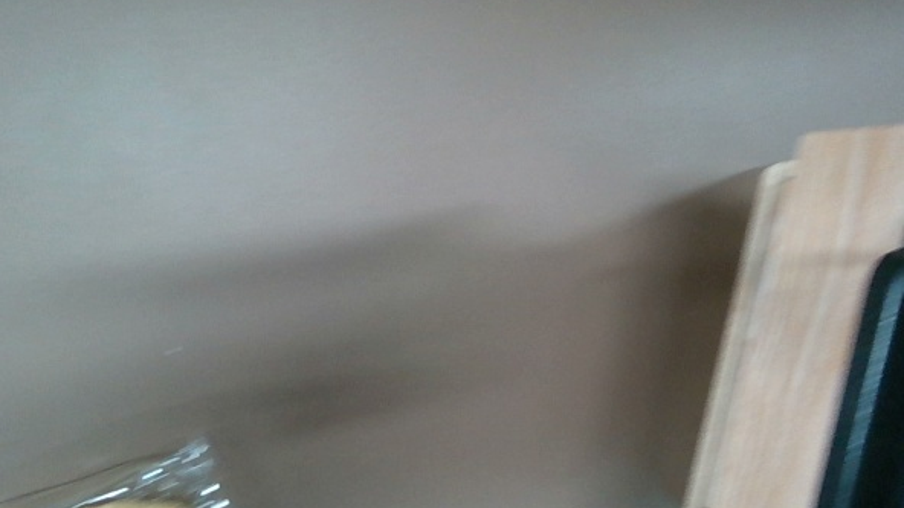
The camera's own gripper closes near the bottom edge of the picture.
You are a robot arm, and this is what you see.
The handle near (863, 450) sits 11.8 inches from the camera.
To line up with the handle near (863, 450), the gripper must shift right.
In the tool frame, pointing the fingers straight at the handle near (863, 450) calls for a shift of 9.4 inches to the right and 1.8 inches down.
